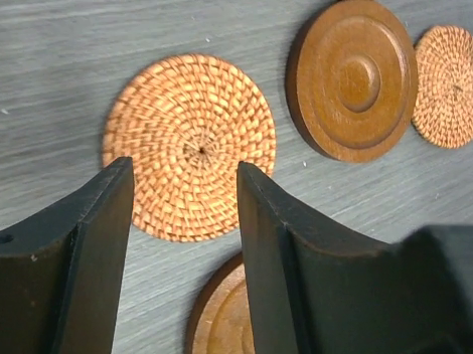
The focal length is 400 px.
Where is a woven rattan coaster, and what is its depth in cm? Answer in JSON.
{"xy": [192, 116], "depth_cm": 22.2}
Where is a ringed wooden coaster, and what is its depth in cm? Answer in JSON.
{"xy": [219, 327], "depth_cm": 22.7}
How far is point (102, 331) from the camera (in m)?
0.10
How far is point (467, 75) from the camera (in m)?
0.32
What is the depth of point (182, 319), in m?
0.23
